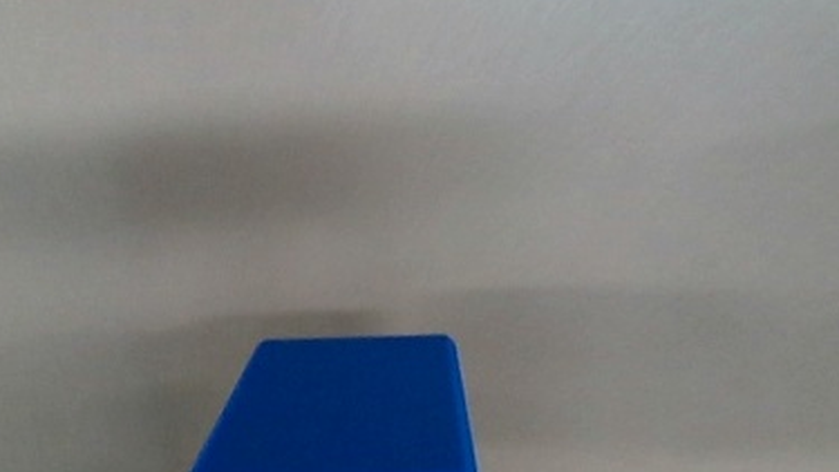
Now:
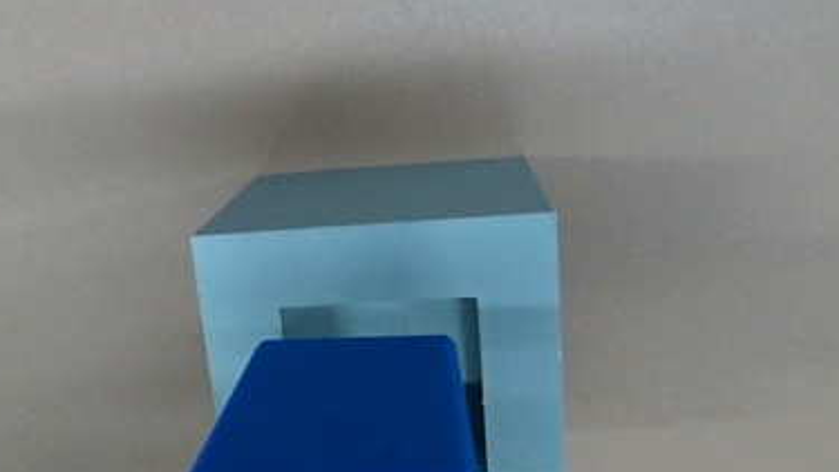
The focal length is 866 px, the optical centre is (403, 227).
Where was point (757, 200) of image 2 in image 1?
out of view
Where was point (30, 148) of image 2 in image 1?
[744, 57]
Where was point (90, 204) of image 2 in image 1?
[805, 128]
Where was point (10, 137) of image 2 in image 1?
[721, 43]
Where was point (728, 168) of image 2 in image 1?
out of view
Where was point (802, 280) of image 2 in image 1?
out of view
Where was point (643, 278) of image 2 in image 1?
out of view
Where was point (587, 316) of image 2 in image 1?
out of view
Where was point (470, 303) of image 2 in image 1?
out of view
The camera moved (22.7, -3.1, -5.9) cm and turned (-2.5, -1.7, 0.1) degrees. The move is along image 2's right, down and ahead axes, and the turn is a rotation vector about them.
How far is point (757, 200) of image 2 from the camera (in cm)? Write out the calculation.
Same point in image 1: out of view, so can't triangulate
Depth by eye ≈ 28.7 cm
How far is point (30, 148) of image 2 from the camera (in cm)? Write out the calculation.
Same point in image 1: (744, 57)
Lens distortion: small
With the camera's turn undone = (744, 57) rotated by (2.5, 1.7, -0.1) degrees = (777, 14)
Parallax in x = 777 - 30 = 747 px
Pixels from centre = 777 - 403 = 374 px
Depth = (focal length × move right - pixels from centre × move ahead) / parallax = (866 × 22.7 - 374 × (-5.9)) / 747 = (19658.2 - (-2206.6)) / 747 = 21864.8 / 747 = 29.3 cm
